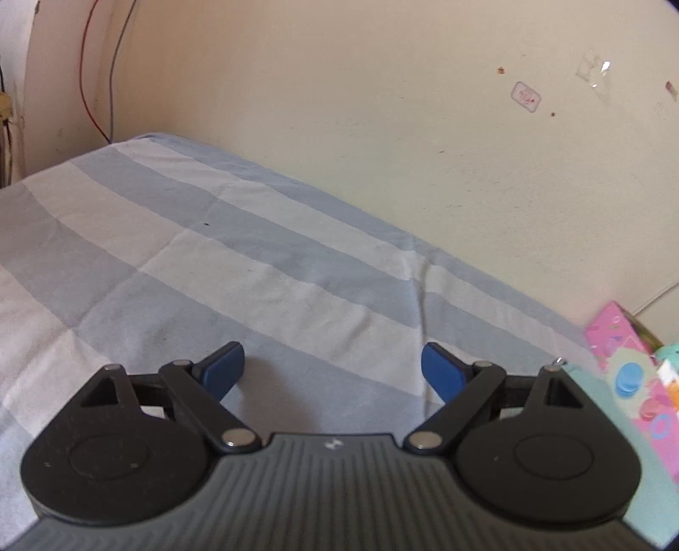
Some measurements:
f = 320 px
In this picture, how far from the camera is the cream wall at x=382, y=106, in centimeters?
30.5 centimeters
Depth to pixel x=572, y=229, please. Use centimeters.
31.7 centimeters
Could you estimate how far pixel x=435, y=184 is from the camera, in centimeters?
33.9 centimeters
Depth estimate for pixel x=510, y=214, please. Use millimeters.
333 millimeters
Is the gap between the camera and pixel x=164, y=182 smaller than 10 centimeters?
no
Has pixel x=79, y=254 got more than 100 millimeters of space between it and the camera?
yes
